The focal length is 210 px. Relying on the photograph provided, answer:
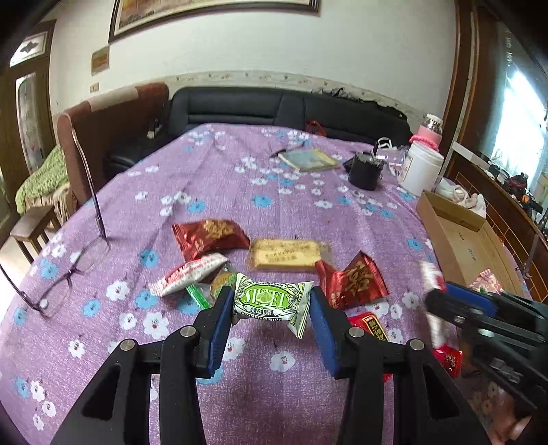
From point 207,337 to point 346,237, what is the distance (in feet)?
0.69

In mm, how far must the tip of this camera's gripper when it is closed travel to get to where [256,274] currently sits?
66

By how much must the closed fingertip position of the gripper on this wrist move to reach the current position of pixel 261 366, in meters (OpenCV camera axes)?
(-0.006, 0.060, 0.001)

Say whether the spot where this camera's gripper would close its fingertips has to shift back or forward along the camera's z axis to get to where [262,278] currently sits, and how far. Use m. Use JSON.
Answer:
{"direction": "forward", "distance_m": 0.061}

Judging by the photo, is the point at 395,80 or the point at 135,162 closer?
the point at 135,162

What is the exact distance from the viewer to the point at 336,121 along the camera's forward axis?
3.968ft

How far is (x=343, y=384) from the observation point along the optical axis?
12.3 centimetres

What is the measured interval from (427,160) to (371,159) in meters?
0.14

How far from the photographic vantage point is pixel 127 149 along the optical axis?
98.5 centimetres

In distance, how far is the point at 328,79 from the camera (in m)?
1.20

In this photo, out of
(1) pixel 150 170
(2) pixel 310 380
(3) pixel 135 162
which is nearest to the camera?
(2) pixel 310 380

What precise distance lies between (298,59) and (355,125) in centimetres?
66.4

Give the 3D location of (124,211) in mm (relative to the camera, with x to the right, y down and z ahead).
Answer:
(-198, -33, 233)

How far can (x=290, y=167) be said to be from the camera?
383mm

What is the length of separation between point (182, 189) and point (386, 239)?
0.29 m

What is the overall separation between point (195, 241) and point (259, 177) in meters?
0.18

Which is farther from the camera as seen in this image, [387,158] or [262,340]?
[387,158]

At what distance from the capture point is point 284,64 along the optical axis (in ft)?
3.83

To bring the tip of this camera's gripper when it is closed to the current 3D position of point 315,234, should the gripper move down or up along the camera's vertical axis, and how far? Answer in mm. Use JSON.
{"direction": "up", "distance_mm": 36}

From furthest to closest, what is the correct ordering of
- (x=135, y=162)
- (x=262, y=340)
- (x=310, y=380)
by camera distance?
(x=135, y=162)
(x=262, y=340)
(x=310, y=380)

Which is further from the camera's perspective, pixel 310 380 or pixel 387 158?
pixel 387 158

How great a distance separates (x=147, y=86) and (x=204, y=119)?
1.918 ft

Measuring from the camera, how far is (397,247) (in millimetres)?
239

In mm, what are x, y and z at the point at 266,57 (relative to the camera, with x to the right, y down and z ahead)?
(-29, -1320, 1140)

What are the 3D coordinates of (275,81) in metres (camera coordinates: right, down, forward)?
(0.037, -1.149, 1.262)

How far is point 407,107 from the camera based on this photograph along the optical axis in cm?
119.6

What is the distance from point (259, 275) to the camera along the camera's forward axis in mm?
194
